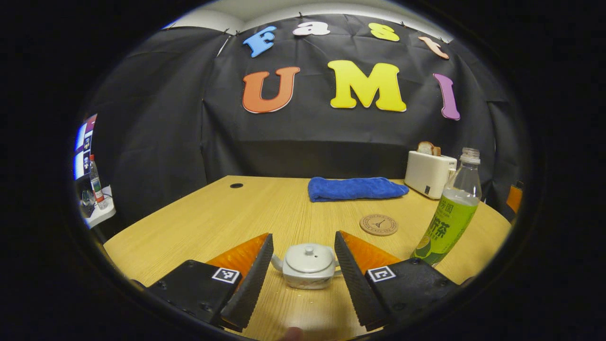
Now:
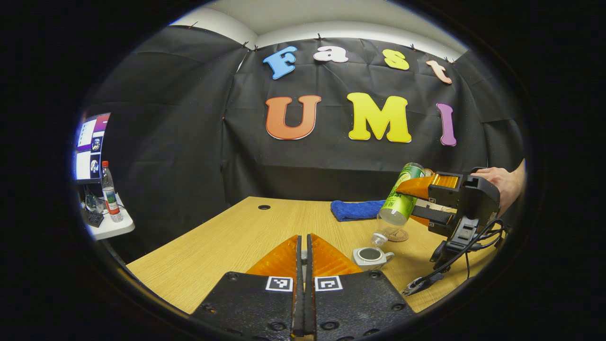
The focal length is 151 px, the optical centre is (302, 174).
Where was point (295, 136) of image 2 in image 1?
[271, 108]
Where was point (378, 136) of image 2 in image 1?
[366, 104]
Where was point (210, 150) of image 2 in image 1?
[190, 132]
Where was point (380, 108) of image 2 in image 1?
[367, 74]
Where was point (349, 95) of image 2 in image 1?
[330, 63]
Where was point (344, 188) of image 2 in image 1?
[327, 163]
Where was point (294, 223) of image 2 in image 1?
[259, 203]
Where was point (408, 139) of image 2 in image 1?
[402, 108]
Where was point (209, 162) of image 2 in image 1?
[189, 144]
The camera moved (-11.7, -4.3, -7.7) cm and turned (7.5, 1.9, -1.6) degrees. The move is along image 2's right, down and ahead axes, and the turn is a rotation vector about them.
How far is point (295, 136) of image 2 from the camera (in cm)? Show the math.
In image 1: (271, 108)
Lens distortion: too large to triangulate
Depth ≈ 74.3 cm
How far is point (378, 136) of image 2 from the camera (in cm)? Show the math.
In image 1: (366, 104)
Lens distortion: too large to triangulate
Depth ≈ 65.7 cm
